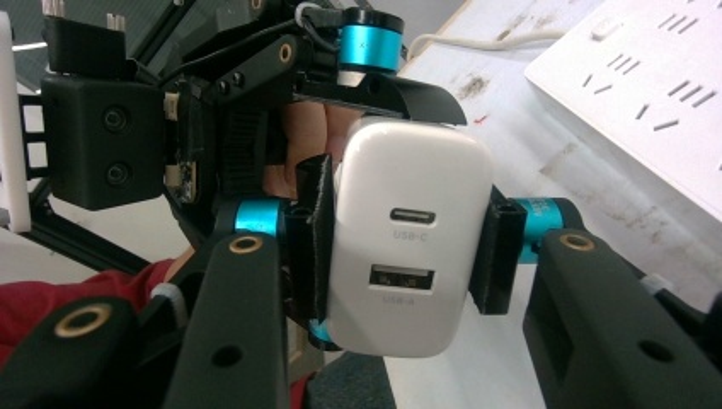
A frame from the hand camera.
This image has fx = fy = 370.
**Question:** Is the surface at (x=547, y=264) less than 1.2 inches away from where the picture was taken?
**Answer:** no

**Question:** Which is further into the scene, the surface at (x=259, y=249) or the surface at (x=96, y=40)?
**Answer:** the surface at (x=96, y=40)

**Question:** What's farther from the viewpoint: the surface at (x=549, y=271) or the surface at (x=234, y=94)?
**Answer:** the surface at (x=234, y=94)

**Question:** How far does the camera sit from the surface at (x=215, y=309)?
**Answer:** 2.2 inches

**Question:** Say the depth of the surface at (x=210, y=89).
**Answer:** 5.3 inches

